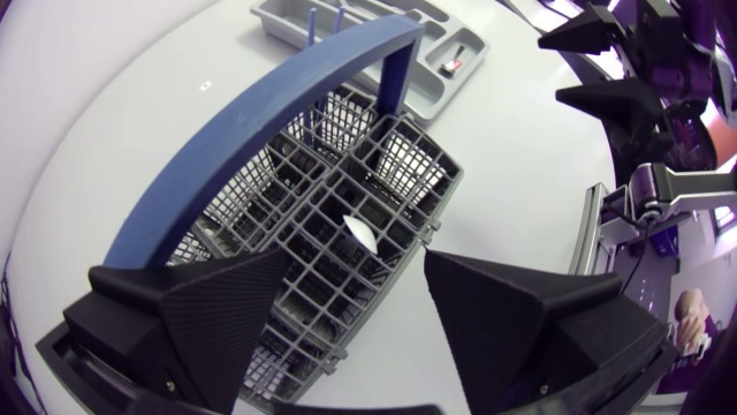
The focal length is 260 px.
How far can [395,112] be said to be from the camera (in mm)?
179

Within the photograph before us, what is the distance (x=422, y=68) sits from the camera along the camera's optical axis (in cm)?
34.2

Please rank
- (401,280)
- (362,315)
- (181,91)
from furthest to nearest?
(181,91), (401,280), (362,315)

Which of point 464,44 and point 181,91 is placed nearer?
point 181,91

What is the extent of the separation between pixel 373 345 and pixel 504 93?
0.45m

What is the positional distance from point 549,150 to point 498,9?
52.2 cm

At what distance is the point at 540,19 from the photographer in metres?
0.64

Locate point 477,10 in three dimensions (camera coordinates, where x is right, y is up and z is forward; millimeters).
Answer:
(322, 476, 530)

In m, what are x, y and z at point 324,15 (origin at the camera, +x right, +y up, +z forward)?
(-0.057, 0.292, 0.371)

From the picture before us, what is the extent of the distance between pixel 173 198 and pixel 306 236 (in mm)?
100

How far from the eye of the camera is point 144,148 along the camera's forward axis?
0.29 meters

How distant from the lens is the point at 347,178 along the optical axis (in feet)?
0.54

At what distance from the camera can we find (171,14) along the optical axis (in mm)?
368

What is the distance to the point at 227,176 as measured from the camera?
6.3cm

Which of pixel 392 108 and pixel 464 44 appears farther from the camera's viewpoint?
pixel 464 44

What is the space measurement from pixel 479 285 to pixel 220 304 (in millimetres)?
71

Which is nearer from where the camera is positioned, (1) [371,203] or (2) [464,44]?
(1) [371,203]

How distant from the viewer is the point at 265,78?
0.07 m

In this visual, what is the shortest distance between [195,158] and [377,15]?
0.51 m

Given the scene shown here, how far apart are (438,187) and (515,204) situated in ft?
0.68

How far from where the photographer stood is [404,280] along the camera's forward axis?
26.4 cm

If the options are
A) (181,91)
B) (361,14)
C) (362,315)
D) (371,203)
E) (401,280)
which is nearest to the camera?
(362,315)

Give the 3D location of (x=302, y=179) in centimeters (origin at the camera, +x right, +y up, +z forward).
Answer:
(-3.6, 0.6, 16.6)
